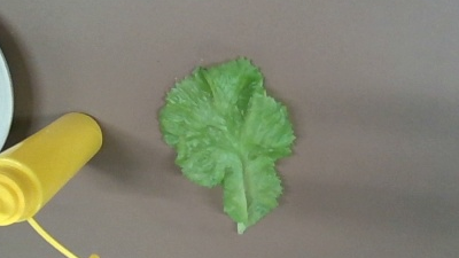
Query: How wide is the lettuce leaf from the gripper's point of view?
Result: 11.0 cm
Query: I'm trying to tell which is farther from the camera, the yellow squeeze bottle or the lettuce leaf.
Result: the lettuce leaf
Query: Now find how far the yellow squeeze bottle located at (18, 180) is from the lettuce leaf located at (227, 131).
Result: 18.2 cm
